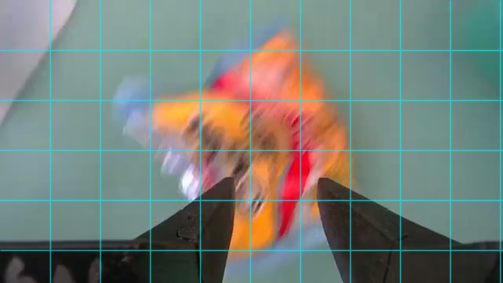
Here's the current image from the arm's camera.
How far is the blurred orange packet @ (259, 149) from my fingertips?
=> 58 mm
